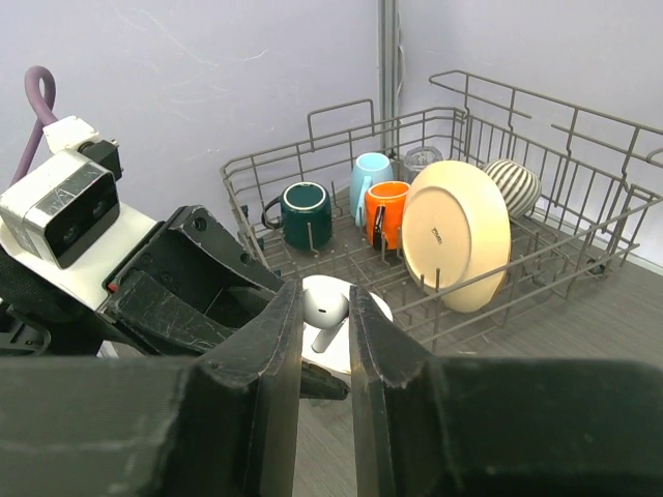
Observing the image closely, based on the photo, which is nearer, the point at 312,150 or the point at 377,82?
the point at 312,150

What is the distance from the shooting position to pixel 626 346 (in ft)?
1.78

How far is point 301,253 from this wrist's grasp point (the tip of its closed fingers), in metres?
0.55

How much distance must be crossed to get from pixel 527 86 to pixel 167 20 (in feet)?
1.92

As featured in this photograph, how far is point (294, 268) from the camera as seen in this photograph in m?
0.67

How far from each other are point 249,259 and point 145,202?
521 mm

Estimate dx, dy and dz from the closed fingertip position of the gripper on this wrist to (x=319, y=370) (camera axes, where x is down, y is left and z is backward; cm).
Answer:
(4.4, 0.4, -5.6)

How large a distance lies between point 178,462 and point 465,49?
84.8 centimetres

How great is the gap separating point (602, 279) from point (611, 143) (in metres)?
0.21

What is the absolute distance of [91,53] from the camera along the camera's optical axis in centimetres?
53.5

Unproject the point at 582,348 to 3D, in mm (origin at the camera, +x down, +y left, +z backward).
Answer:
(137, -339, -546)

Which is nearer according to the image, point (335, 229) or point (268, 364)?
point (268, 364)

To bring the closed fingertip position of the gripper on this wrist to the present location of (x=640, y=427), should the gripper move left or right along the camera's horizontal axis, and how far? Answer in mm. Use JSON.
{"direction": "right", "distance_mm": 26}

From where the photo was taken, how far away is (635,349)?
1.764 ft

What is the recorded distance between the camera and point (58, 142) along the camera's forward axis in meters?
0.19

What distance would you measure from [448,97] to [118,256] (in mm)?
774

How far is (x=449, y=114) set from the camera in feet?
2.74

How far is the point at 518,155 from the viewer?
0.74 meters

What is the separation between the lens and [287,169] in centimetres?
81.5

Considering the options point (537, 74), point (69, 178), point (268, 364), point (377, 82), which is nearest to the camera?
point (268, 364)

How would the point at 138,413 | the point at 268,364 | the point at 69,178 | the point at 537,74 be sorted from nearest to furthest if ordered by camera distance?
the point at 138,413, the point at 268,364, the point at 69,178, the point at 537,74

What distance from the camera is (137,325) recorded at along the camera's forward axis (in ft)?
0.62

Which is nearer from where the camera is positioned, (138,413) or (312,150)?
(138,413)

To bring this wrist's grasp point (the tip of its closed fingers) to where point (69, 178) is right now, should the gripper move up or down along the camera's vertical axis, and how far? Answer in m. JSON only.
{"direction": "up", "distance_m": 0.048}

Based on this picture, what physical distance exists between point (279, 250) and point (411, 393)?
0.68 meters

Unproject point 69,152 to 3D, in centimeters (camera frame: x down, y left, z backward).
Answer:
(-4.2, 11.7, -17.9)

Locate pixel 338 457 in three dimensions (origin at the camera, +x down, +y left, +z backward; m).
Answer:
(0.245, -0.006, -0.471)
